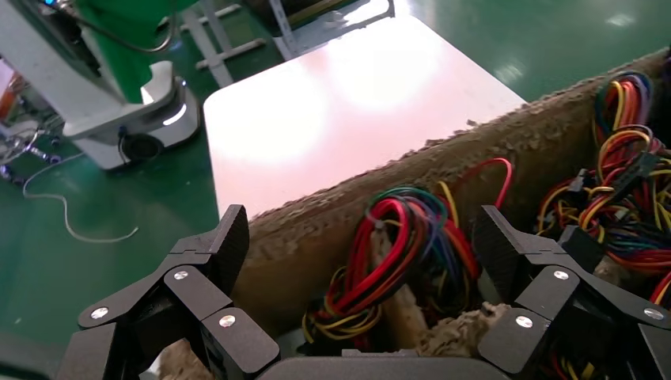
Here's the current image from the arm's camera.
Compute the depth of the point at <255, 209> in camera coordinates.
61.7 centimetres

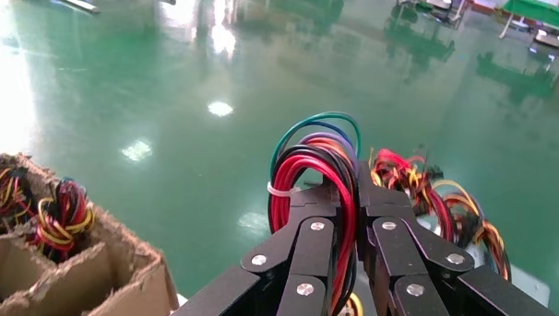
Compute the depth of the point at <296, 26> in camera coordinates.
432.7 centimetres

